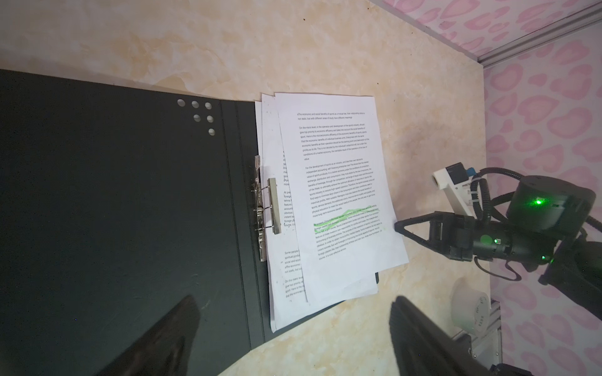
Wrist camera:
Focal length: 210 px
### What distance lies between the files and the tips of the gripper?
28.3 cm

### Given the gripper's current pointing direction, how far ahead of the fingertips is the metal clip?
17.5 cm

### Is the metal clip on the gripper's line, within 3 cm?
no

